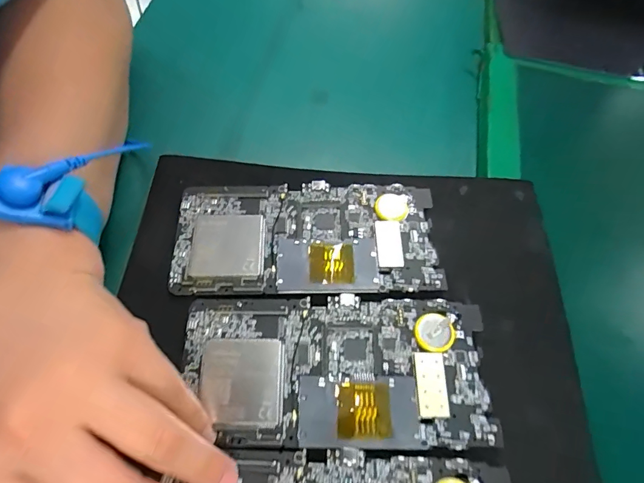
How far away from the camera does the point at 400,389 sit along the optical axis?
200mm

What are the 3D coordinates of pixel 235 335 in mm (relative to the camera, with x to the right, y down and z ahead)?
(-46, 50, 214)

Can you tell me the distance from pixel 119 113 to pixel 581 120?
42.4 cm

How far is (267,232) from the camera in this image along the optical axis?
242mm

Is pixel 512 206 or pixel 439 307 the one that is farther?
pixel 512 206

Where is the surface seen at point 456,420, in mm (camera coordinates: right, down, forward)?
(65, 86, 197)

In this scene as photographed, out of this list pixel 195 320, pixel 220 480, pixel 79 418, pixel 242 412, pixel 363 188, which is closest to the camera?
pixel 79 418

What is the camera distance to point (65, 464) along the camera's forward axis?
5.26 inches

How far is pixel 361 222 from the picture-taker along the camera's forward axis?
247 mm

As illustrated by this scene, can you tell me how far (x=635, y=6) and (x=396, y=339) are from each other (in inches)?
14.37

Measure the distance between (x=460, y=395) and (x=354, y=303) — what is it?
0.227ft

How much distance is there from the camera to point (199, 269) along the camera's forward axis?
0.23 m

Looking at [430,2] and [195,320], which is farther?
[430,2]

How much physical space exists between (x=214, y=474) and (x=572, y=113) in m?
0.43

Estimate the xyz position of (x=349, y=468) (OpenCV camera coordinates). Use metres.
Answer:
(0.013, 0.104, 0.186)

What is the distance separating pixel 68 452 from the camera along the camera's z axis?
13.5 centimetres

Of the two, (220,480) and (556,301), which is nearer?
(220,480)

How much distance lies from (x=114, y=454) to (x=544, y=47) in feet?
1.53

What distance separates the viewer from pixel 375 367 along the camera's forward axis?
0.680ft

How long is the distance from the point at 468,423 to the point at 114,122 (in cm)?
28.8

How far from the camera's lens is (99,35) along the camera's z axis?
9.54 inches

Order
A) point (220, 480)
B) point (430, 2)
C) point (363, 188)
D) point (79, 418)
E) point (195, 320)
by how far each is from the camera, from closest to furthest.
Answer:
point (79, 418)
point (220, 480)
point (195, 320)
point (363, 188)
point (430, 2)

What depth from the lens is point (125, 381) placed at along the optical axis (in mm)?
154
